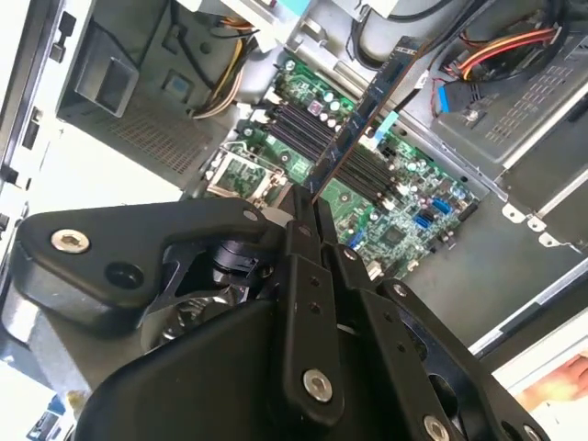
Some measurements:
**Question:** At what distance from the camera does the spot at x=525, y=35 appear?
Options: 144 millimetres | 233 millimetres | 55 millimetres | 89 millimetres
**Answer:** 233 millimetres

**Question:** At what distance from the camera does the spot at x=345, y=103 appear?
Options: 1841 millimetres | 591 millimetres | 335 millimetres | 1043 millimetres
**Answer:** 335 millimetres

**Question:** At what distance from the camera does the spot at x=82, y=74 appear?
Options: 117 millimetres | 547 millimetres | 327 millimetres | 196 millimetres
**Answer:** 196 millimetres

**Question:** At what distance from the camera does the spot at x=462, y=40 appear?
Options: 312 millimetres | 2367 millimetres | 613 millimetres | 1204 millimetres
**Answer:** 312 millimetres

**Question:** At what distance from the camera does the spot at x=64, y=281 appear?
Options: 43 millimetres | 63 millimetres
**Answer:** 63 millimetres

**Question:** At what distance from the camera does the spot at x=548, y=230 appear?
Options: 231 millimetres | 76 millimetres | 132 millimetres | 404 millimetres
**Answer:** 231 millimetres

